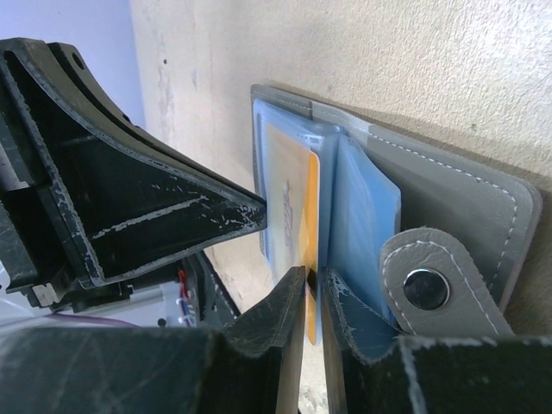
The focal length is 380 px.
**What's the z-distance of the point at (x=252, y=113) from the camera?**
21.4 centimeters

**Please estimate how far the point at (x=479, y=94) lies from the point at (x=335, y=286).**
6.6 centimeters

**Give the depth of the point at (x=479, y=94) relative to the camera.**
8.8 centimeters

**What's the z-distance of the point at (x=247, y=303) from the camera?**
30.6 centimeters

**what depth is the point at (x=335, y=286) at**
11.1 centimeters

**Depth ordering question: the point at (x=204, y=172) in front of the point at (x=432, y=291) relative to the camera? (Y/N)**
N

